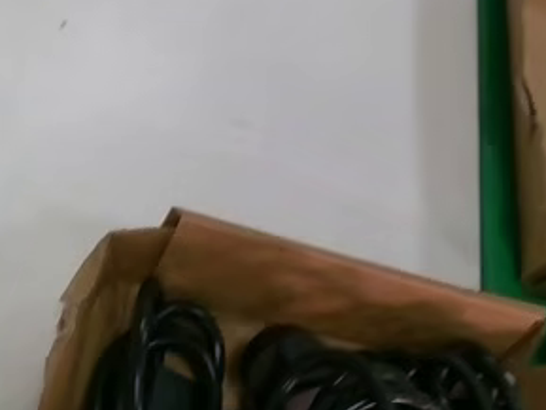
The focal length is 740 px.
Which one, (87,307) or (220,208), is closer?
(87,307)

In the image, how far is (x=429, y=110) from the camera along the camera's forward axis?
16.65 inches

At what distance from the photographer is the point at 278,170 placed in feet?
1.203

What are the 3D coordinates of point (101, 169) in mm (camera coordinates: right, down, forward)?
(-76, -16, 331)

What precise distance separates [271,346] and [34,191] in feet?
0.400

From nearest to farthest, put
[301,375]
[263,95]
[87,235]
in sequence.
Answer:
[301,375] < [87,235] < [263,95]

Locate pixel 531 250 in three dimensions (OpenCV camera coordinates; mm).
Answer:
(133, 23, 379)

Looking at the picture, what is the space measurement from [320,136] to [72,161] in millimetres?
128

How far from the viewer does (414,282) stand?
0.303 m

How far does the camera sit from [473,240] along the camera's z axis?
1.304 feet

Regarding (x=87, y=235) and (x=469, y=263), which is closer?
(x=87, y=235)

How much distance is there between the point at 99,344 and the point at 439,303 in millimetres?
140

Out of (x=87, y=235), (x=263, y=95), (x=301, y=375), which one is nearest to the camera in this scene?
(x=301, y=375)

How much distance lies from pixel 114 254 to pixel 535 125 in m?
0.236

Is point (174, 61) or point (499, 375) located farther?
point (174, 61)

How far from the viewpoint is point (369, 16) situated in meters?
0.435

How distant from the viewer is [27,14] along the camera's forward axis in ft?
1.138

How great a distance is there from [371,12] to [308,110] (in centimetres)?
8.8

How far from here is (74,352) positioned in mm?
262

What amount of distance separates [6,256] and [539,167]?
10.35 inches

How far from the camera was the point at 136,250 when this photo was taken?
28.1 centimetres

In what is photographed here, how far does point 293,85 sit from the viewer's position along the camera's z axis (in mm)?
391

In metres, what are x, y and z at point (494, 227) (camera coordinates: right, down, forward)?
(0.122, 0.012, 0.405)
